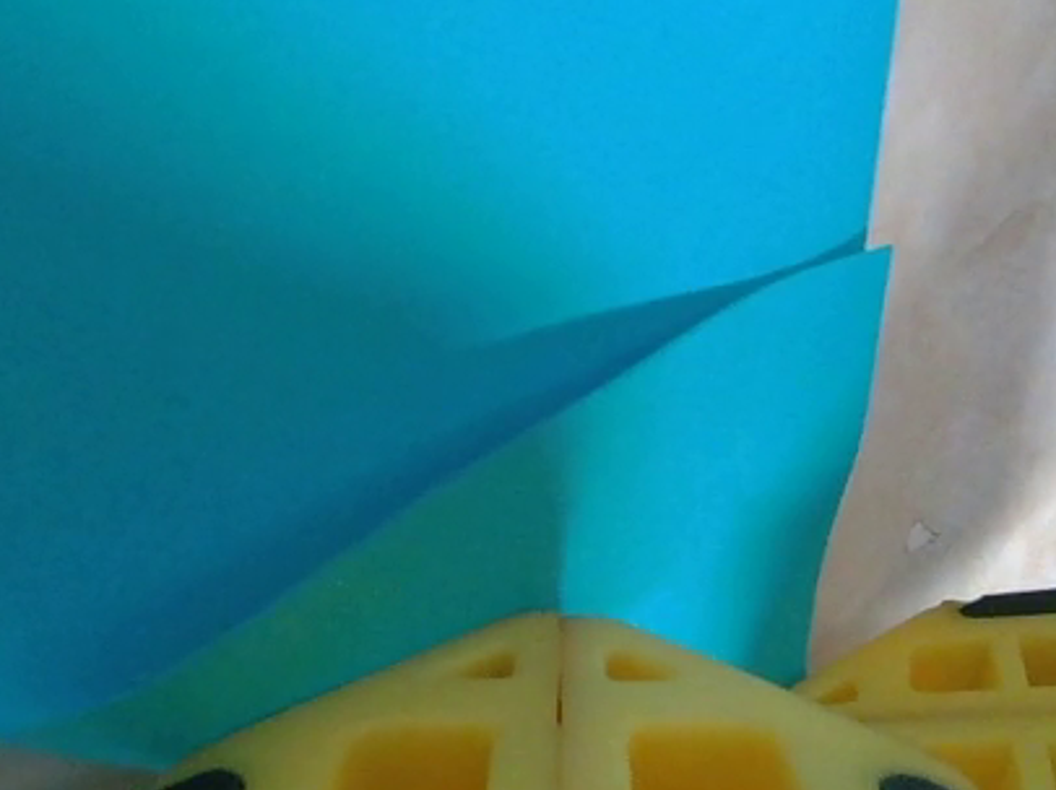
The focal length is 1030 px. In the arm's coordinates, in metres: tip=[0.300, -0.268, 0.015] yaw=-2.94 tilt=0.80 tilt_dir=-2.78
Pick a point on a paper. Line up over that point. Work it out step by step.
Paper: at (287, 79)
Going straight down, the gripper lands at: (547, 660)
Offset right in the picture ≈ -0.023 m
Offset up in the picture ≈ 0.056 m
Picture right, in the arm's axes = (cos(yaw), sin(yaw)) = (cos(-2.94), sin(-2.94)) = (-0.980, -0.200)
Picture up, in the arm's axes = (-sin(yaw), cos(yaw)) = (0.200, -0.980)
Move = offset right × picture right + offset up × picture up = -0.023 × (-0.980, -0.200) + 0.056 × (0.200, -0.980) = (0.034, -0.050) m
New position = tip + move = (0.300, -0.268) + (0.034, -0.050) = (0.334, -0.318) m
Distance to move = √(0.034² + (-0.050)²) = 0.060 m
Already lined up (within 0.02 m)? 0.060 ≥ 0.02, so no
